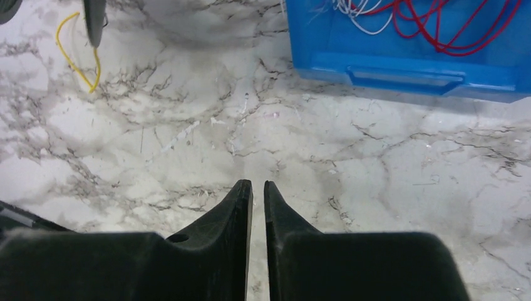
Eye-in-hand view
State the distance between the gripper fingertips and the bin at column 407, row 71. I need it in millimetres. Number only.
129

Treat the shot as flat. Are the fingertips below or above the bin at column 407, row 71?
below

